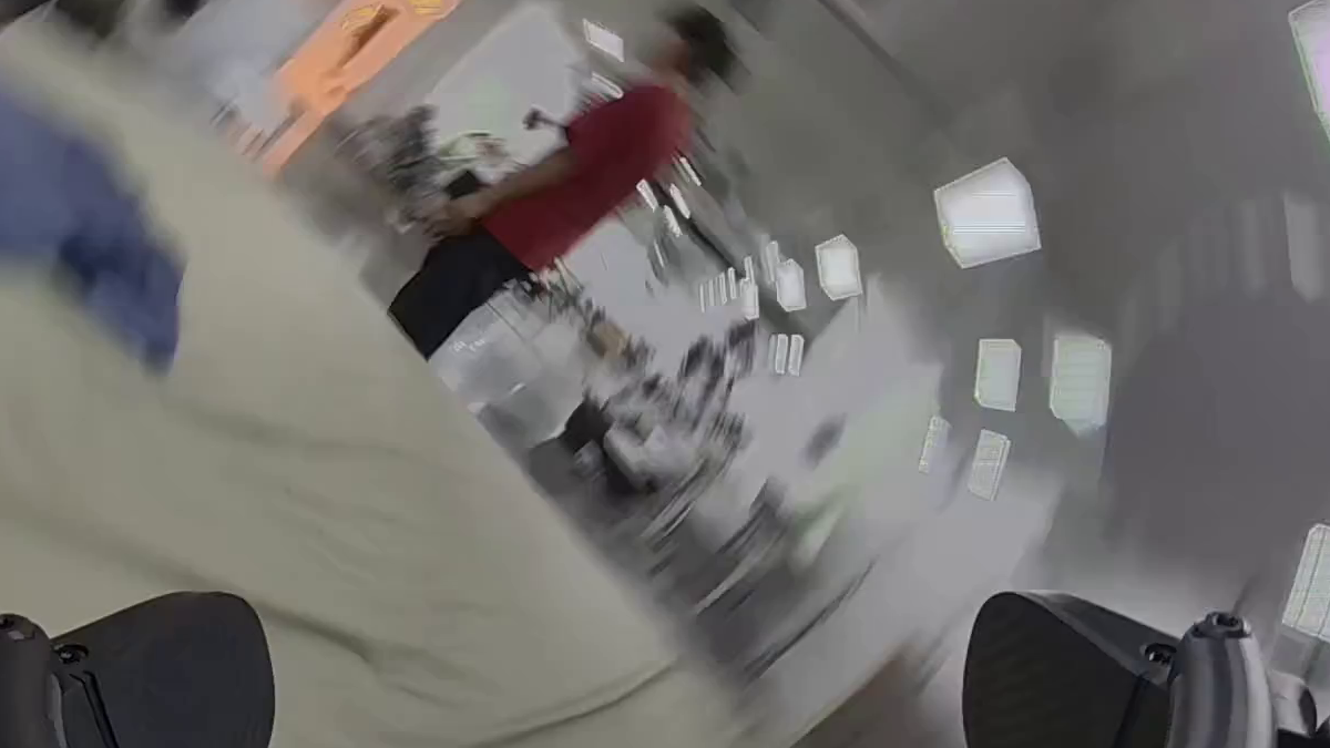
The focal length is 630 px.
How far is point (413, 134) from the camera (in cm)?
691.9
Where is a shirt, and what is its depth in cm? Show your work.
Pixel: (621, 143)
Endpoints: (501, 244), (677, 93)
Apparent size = sqrt((677 - 501)^2 + (244 - 93)^2) = 232 px
True size: about 65.5 cm
Distance = focal length * true size / apparent size = 630 * 65.5 / 232 = 177.9 cm
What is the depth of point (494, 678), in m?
0.64
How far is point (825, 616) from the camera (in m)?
3.38
